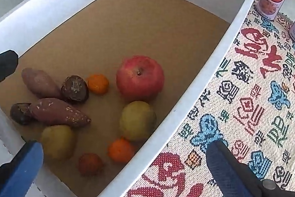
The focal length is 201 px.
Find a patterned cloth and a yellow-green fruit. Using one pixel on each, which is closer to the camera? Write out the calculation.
Patterned cloth: pixel (267, 105), depth ≈ 29.5 cm
Yellow-green fruit: pixel (137, 119), depth ≈ 24.2 cm
Compare the depths: 24.2 < 29.5
Answer: yellow-green fruit
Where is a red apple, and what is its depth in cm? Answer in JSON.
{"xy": [139, 77], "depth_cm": 26.3}
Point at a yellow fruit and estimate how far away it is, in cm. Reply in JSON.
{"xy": [58, 140], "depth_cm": 23.1}
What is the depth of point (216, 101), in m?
0.30
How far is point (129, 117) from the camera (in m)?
0.24
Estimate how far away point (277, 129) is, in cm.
27.0
